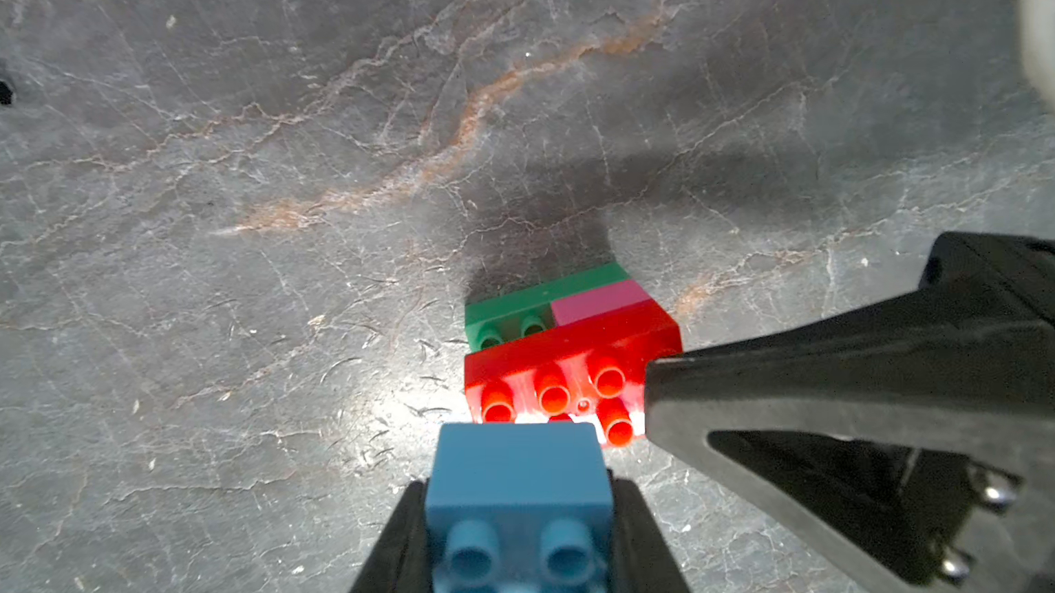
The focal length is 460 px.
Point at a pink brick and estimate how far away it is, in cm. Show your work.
Position in the image: (620, 295)
Endpoints: (553, 314), (641, 288)
Size in the image = sqrt((641 - 553)^2 + (314 - 288)^2) = 92 px
True size: about 3.3 cm
Distance = focal length * true size / size in the image = 460 * 3.3 / 92 = 16.5 cm
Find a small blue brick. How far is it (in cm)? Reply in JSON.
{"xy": [519, 496], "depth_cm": 8.1}
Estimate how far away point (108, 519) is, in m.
0.189
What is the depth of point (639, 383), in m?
0.144
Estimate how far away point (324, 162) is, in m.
0.163
